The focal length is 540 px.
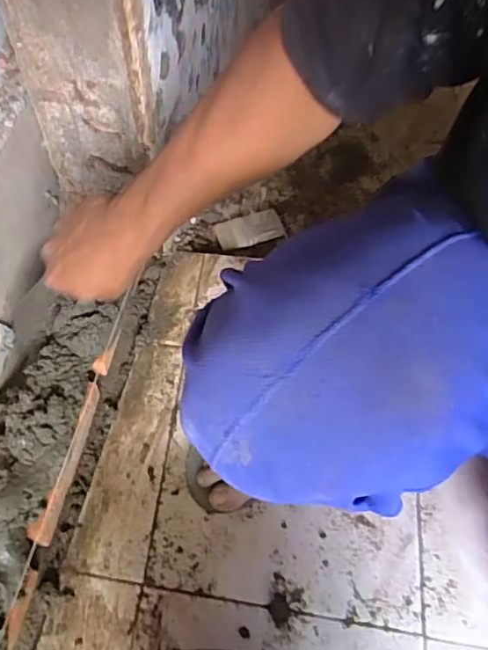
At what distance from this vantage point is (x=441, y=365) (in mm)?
256

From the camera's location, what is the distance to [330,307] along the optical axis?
0.251 m

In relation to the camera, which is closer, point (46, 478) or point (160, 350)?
point (46, 478)

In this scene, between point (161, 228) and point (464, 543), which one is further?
point (464, 543)

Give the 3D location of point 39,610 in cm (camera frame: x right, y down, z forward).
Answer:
(-22.7, 31.6, 57.4)

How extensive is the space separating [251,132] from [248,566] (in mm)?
464

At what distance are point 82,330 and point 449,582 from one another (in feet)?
1.621

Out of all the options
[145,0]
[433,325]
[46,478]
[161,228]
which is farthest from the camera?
[46,478]

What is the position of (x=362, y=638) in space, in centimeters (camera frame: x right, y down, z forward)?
(12.1, 32.8, 58.3)

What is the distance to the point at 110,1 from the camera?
0.488 metres

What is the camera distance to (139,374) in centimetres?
72.3

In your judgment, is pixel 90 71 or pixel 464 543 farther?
pixel 464 543

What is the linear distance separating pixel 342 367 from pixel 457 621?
49.9 cm

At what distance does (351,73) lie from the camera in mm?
348

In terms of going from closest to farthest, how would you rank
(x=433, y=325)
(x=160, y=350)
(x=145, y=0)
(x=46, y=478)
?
(x=433, y=325)
(x=145, y=0)
(x=46, y=478)
(x=160, y=350)

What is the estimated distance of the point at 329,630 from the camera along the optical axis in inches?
23.00

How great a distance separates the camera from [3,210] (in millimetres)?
577

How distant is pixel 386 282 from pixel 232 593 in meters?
0.463

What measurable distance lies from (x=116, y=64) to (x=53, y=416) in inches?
14.90

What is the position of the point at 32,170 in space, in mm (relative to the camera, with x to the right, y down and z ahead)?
(-259, -188, 634)

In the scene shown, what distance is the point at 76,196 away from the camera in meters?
0.725

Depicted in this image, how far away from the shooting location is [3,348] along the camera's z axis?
23.78 inches

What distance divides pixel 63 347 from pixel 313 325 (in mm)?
445
